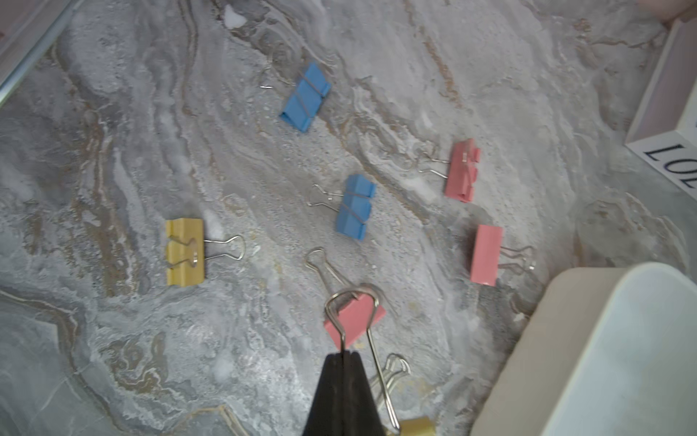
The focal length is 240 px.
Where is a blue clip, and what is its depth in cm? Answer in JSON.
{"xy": [303, 103], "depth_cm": 21.0}
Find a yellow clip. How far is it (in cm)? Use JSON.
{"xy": [185, 229], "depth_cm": 19.0}
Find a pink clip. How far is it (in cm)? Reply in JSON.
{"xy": [354, 314], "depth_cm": 20.9}
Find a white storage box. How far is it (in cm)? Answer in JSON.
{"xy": [599, 374], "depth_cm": 25.0}
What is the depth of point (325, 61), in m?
0.230
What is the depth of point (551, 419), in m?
0.173
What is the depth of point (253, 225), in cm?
21.5
